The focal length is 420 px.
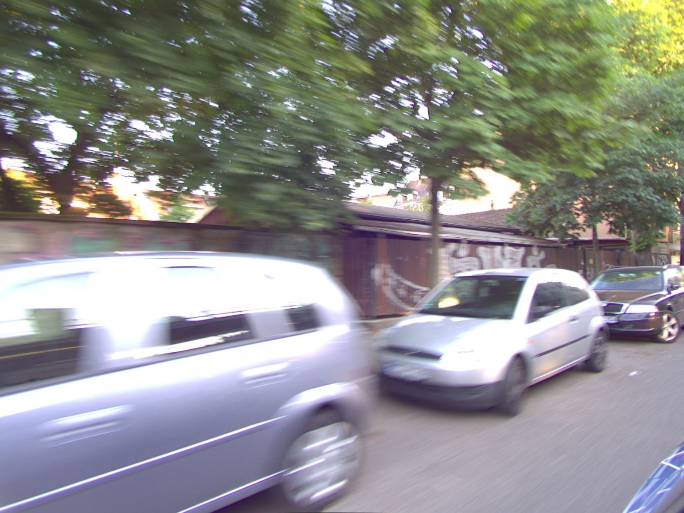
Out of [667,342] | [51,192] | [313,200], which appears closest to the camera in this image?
[313,200]

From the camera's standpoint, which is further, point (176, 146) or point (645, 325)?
point (645, 325)

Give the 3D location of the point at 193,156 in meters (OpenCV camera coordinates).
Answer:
(-1.94, -1.26, 5.48)

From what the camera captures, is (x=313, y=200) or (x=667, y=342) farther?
(x=667, y=342)

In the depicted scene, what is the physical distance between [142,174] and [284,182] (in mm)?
8538

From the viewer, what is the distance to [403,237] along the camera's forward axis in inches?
386

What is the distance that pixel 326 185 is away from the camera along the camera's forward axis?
6.17 m

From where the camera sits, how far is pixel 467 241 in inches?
502

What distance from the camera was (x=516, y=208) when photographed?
16.2m

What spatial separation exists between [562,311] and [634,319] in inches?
157

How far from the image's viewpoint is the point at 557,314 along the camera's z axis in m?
5.09

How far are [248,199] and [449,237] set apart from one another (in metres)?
7.33

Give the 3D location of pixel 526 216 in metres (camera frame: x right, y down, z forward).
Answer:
(7.20, -1.49, 16.67)

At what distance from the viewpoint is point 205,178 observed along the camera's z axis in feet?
17.9

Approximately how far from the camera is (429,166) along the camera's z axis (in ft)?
23.6

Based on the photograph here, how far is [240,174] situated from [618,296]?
7406 millimetres

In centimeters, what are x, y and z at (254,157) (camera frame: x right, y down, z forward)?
(-103, -111, 492)

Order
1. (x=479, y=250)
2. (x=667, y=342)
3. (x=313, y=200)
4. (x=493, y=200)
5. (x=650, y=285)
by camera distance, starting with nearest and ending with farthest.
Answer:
(x=313, y=200) → (x=667, y=342) → (x=650, y=285) → (x=479, y=250) → (x=493, y=200)

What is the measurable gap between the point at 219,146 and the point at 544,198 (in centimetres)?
1308

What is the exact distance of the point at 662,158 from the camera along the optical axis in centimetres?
1411

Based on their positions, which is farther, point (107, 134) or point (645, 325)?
point (645, 325)

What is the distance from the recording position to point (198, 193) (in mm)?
5318

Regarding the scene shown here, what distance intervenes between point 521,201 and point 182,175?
54.5 ft
